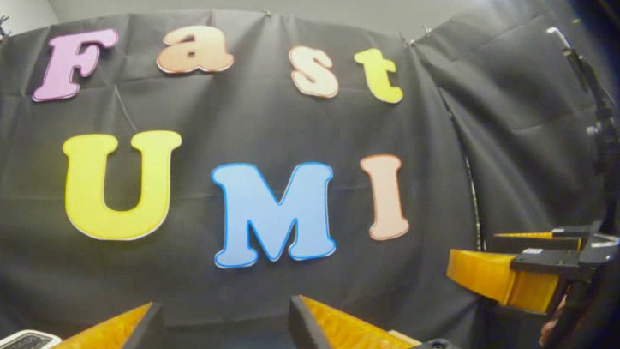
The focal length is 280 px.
In this photo, does the point at (84, 249) lie less than 110 centimeters from the point the shot was taken from?
=> yes
What's the 3D distance the point at (81, 345) to the point at (84, 249), in cm?
=> 65.6 centimeters
How far into the scene is the point at (130, 259), counting from the camera, in cm?
=> 54.8 centimeters
which is nearer, the point at (153, 300) or the point at (319, 285)
=> the point at (153, 300)
Which would the camera see as farther away: the point at (255, 255) or the point at (81, 345)?
=> the point at (255, 255)
How far is the point at (51, 238) located from the point at (255, 255), in cm?
=> 57.0 centimeters
What's the distance to the point at (51, 238) from the camera position, in cm?
=> 45.3 centimeters
Between the point at (153, 300) and the point at (130, 259), how far is it, in cm?
=> 14.0 centimeters
